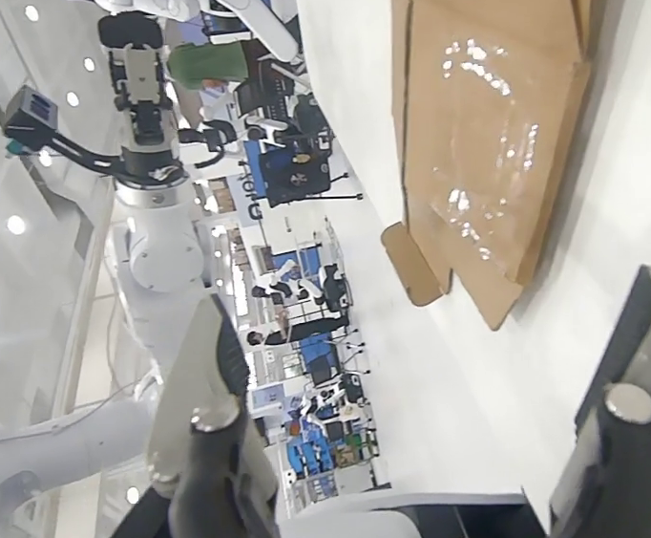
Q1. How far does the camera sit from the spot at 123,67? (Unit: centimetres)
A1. 45.1 centimetres

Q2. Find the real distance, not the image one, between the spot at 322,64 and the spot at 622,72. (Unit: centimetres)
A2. 44.1 centimetres

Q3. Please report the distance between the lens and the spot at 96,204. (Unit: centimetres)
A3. 669.7 centimetres

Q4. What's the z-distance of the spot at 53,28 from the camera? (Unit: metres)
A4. 6.206 metres

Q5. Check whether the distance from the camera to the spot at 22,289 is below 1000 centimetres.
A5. Yes

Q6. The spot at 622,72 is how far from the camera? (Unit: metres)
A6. 0.107 metres

